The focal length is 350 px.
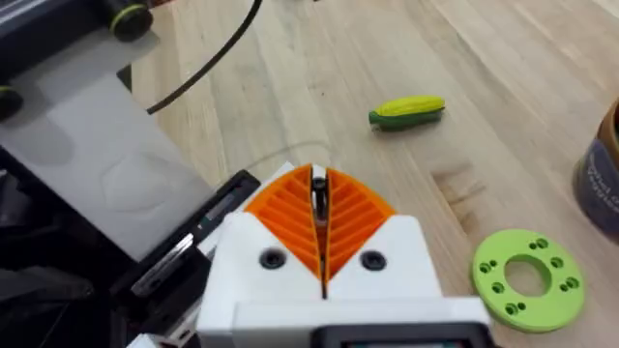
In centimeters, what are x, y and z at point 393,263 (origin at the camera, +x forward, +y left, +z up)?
(13.2, -3.0, -3.5)

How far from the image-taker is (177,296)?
0.192 meters

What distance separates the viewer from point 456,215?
14.54 inches

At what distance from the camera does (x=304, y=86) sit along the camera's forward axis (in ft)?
1.650

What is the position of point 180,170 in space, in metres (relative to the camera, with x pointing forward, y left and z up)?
(0.198, 0.075, -0.001)

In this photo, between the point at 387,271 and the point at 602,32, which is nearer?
the point at 387,271

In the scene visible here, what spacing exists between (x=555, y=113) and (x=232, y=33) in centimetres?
48.6

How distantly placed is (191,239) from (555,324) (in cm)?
29.7

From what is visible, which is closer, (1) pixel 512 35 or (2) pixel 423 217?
(2) pixel 423 217

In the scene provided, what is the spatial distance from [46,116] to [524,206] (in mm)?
397

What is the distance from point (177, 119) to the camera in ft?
1.698

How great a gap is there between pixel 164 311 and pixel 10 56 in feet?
0.455

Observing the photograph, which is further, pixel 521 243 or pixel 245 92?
pixel 245 92

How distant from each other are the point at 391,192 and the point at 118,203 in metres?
0.284

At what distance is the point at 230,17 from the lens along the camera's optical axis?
24.42 inches

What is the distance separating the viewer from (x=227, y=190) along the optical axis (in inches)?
8.06

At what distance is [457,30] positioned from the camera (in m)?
0.504

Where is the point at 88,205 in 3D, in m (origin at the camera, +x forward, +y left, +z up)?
(0.175, 0.112, -0.018)

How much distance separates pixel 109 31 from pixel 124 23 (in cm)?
1.3

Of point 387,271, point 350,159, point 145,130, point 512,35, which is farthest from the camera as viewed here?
point 512,35

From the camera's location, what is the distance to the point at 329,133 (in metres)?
0.453

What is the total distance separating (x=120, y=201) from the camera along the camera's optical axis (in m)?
0.183

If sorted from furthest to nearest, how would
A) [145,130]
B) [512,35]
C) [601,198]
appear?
1. [512,35]
2. [601,198]
3. [145,130]
